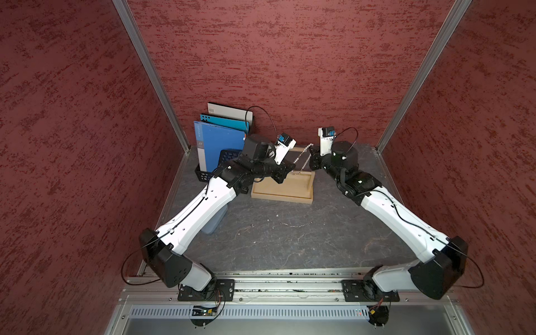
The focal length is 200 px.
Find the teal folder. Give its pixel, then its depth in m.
(234, 124), 0.948 m
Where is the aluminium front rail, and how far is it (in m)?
(302, 302), 0.747 m
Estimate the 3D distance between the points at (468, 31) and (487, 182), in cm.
52.6
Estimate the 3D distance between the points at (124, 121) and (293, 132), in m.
0.800
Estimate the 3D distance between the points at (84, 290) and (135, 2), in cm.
96.5
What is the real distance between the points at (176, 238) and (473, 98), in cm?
99.3
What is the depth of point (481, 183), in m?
0.661
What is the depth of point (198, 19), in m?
0.755
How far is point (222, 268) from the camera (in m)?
0.806
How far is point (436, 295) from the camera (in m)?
0.429
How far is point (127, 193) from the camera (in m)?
0.769
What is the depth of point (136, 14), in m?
0.750
